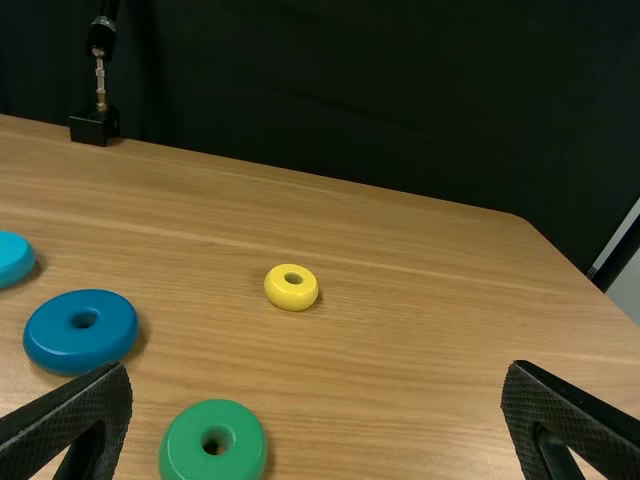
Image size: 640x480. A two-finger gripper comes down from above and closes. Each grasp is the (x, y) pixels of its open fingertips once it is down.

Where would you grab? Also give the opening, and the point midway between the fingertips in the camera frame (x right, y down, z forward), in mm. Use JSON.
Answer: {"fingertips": [[4, 354], [153, 325]], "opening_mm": 88, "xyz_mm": [-156, 66, 263]}

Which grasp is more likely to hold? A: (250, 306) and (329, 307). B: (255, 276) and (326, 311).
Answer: B

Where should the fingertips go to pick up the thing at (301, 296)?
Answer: [[252, 283], [326, 302]]

